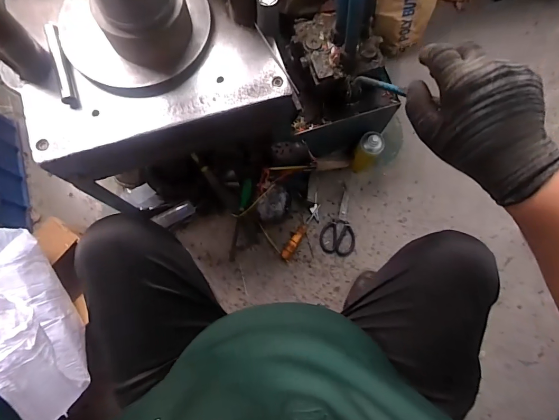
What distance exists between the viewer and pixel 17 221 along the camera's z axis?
3.085ft

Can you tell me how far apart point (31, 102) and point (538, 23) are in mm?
1509

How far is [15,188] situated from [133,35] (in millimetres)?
683

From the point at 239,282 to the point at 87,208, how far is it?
1.584 ft

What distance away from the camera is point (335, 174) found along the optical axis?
105.4 cm

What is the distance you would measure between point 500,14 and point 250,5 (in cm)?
107.2

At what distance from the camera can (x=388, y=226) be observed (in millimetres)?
1034

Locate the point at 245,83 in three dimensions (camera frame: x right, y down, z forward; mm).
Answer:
(-62, -228, 636)

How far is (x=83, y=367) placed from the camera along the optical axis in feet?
2.376

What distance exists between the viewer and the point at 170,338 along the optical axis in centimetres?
53.5

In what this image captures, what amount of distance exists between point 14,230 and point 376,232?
0.909 metres

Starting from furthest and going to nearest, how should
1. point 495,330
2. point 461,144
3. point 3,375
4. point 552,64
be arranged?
1. point 552,64
2. point 495,330
3. point 3,375
4. point 461,144

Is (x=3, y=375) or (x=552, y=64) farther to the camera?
(x=552, y=64)

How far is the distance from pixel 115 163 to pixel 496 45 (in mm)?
1323

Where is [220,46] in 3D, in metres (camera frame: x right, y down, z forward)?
(-0.109, -0.302, 0.650)

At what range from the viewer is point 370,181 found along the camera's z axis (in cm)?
104.7

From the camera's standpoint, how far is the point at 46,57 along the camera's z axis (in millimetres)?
612

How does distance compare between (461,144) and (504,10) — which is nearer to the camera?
(461,144)

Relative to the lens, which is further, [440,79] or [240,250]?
[240,250]

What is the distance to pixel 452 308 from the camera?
22.15 inches

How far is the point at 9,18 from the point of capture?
540 mm

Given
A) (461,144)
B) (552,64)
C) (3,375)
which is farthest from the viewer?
(552,64)

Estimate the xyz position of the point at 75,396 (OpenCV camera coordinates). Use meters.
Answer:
(-0.397, 0.363, 0.684)
